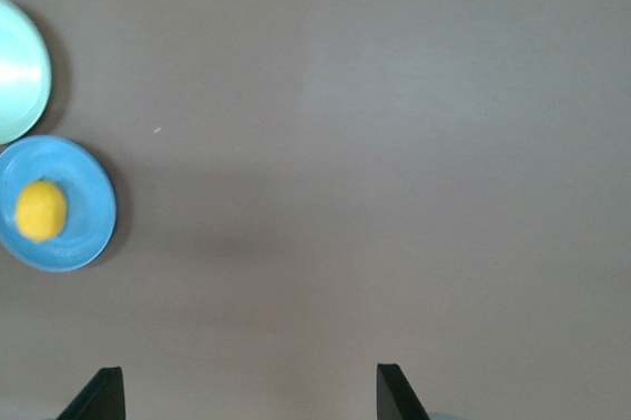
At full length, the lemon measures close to 9 cm.
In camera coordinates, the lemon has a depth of 58 cm.
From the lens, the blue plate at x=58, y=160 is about 62 cm away.
